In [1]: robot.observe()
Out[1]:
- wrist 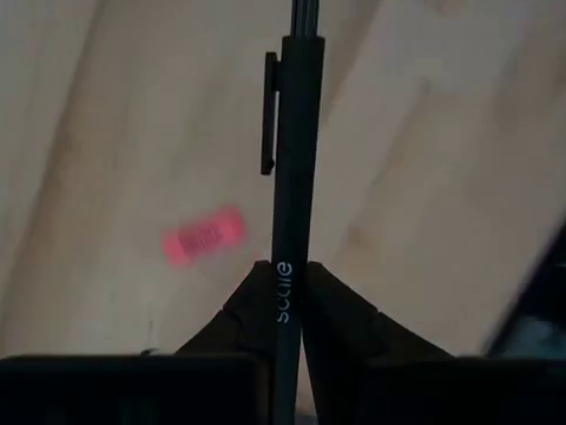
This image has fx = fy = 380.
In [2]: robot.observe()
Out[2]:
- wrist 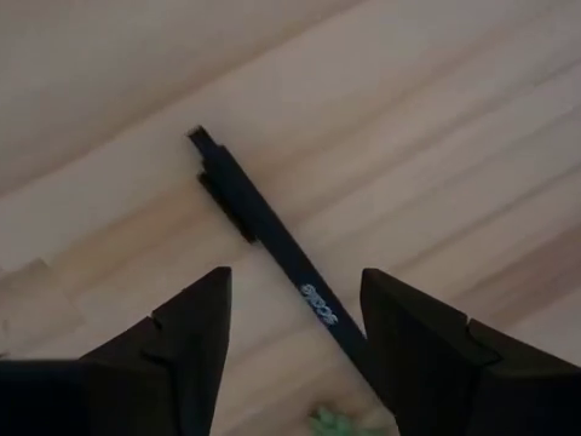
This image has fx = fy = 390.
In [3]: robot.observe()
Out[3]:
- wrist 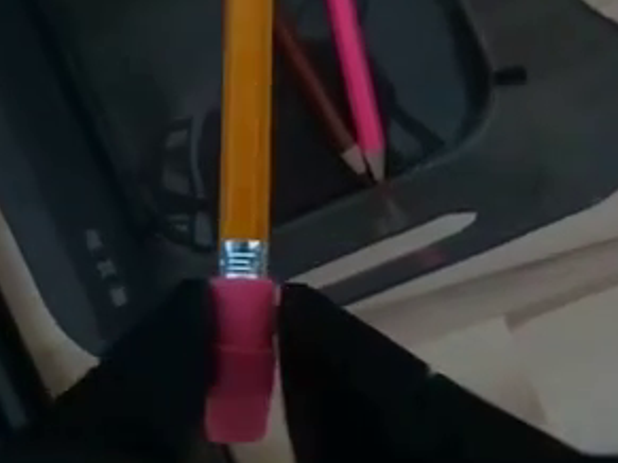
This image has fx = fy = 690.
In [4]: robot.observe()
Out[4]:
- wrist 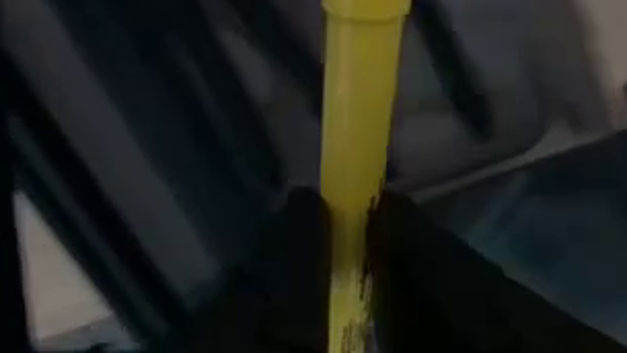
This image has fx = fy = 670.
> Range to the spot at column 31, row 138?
256 mm
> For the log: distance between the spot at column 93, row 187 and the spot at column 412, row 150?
130 mm
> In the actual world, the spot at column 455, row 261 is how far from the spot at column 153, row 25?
191 mm
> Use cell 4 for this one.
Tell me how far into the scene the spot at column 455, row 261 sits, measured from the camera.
80 mm
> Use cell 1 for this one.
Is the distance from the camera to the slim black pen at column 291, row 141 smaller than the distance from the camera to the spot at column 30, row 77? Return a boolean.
True
